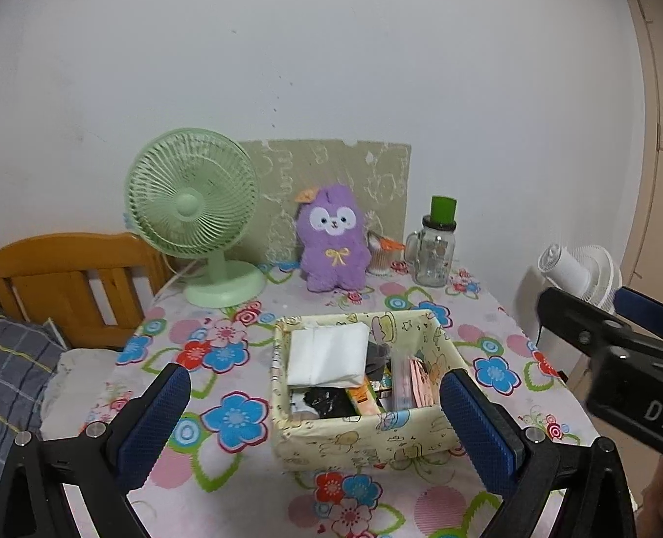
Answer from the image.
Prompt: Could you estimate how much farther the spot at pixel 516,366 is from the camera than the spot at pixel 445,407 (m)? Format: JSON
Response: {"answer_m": 0.30}

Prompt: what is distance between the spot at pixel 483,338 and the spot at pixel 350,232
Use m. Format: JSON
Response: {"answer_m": 0.32}

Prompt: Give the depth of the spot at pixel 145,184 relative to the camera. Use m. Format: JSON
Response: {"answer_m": 0.38}

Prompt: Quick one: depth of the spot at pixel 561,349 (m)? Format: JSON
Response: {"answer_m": 1.06}

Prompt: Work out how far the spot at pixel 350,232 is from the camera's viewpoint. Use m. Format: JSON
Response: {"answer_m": 0.59}

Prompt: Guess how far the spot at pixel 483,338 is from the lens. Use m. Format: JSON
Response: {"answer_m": 0.46}

